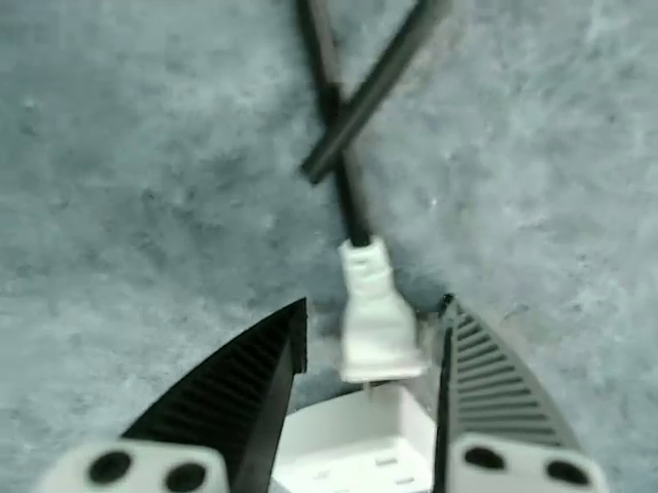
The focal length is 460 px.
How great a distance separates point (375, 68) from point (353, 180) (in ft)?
0.077

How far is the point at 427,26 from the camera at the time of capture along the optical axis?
0.082m

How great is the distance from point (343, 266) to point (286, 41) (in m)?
0.053

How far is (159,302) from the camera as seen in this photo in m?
0.126

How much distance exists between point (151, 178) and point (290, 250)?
35 mm

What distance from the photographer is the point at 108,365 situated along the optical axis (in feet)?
0.466

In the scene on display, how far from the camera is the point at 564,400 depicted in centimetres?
13.9

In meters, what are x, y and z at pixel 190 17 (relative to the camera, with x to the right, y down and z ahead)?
(-0.025, -0.041, 0.084)

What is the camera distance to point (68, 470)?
70 millimetres

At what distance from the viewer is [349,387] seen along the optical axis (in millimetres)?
143

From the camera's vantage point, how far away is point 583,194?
9.9 centimetres

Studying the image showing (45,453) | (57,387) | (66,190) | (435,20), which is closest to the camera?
(435,20)

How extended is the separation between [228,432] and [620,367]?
0.109 m

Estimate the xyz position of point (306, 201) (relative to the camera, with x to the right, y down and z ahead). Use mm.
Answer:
(-5, -10, 104)

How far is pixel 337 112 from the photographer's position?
9.1 centimetres

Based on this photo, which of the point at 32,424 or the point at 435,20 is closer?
the point at 435,20

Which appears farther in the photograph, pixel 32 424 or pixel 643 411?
pixel 32 424

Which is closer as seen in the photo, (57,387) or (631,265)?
(631,265)

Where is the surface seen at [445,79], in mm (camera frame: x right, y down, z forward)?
(22, -31, 88)

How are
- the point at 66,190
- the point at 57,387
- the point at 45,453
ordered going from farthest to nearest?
the point at 45,453
the point at 57,387
the point at 66,190

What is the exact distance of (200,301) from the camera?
0.124m

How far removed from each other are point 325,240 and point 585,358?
80 mm

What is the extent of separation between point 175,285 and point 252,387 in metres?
0.039
